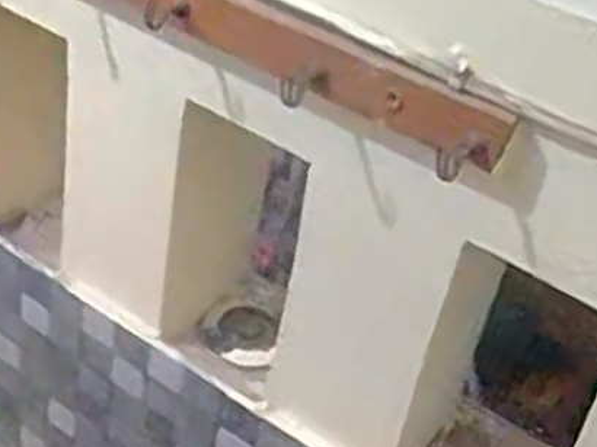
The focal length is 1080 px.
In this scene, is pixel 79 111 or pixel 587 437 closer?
pixel 587 437

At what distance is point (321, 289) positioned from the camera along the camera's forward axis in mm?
868

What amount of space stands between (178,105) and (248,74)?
0.309 ft

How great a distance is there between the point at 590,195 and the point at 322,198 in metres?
0.205

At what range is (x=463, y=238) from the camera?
0.743 meters

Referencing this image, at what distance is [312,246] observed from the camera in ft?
2.771

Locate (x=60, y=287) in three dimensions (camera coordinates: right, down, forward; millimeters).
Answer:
(-231, 63, 1035)

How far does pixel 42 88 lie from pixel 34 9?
0.269 ft

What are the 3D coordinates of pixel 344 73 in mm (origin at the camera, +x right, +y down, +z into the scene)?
(30, -98, 707)

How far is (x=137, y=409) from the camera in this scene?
104.3cm

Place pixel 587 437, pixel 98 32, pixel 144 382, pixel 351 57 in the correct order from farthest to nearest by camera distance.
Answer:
1. pixel 144 382
2. pixel 98 32
3. pixel 587 437
4. pixel 351 57

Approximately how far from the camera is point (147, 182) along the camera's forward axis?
36.23 inches

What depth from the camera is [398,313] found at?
0.822m

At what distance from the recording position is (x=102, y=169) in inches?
37.15

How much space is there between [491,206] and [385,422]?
26.9cm

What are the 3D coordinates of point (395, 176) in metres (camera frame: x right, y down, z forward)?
(0.065, -0.032, 0.743)

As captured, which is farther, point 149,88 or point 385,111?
point 149,88

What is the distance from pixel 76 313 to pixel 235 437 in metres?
0.197

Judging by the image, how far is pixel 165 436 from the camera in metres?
1.033

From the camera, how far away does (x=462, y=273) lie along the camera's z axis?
761 millimetres

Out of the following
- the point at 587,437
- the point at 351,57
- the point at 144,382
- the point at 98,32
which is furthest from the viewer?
the point at 144,382

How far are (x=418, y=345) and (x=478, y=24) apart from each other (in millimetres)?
277

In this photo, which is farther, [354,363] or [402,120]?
[354,363]
